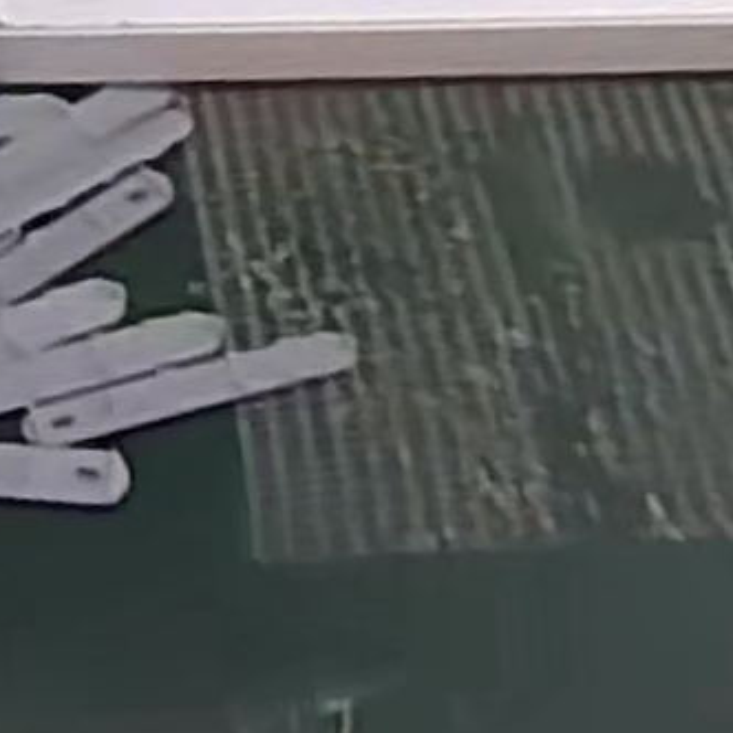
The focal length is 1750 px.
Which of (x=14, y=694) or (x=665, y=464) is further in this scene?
(x=665, y=464)

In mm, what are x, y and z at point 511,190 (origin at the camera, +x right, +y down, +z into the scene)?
(44, -54, 542)

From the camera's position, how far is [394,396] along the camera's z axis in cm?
50.0

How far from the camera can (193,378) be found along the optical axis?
1.619ft

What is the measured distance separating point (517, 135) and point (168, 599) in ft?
0.621

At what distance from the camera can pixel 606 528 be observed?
0.485 metres

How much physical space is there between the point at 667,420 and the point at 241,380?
0.121 metres

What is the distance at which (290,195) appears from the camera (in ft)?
1.742

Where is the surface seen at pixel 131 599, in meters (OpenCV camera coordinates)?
(-0.062, 0.061, 0.460)

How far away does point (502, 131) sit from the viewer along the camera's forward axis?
0.551m

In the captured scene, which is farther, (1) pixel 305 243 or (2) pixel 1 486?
(1) pixel 305 243

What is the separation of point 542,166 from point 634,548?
129 mm

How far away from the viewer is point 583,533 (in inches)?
19.06

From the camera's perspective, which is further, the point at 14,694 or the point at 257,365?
the point at 257,365

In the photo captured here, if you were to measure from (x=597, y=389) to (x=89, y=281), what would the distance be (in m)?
0.149

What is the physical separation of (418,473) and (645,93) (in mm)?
158

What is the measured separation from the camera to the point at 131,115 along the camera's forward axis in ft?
1.762

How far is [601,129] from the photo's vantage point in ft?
1.826

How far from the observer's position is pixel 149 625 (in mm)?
458

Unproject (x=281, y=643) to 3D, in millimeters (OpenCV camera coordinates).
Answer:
(-22, 72, 459)

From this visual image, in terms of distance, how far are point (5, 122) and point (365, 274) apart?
0.121 m
